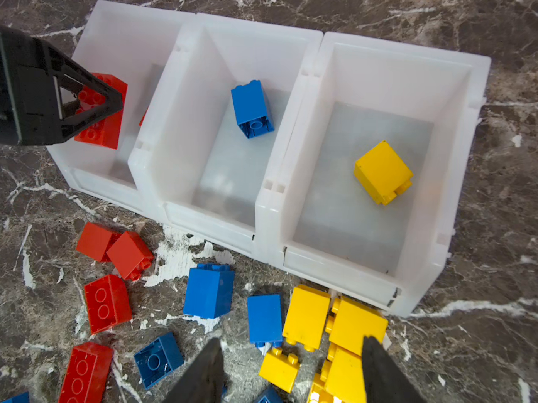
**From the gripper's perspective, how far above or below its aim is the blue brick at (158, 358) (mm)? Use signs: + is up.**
-153

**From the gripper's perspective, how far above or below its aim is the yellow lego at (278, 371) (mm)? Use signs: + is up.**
-137

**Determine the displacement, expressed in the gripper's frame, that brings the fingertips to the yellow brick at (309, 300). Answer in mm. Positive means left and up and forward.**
[-18, -78, +98]

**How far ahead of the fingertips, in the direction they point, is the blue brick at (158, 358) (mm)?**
102

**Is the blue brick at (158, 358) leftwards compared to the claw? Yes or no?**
yes

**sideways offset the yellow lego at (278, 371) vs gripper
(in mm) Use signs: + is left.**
+9

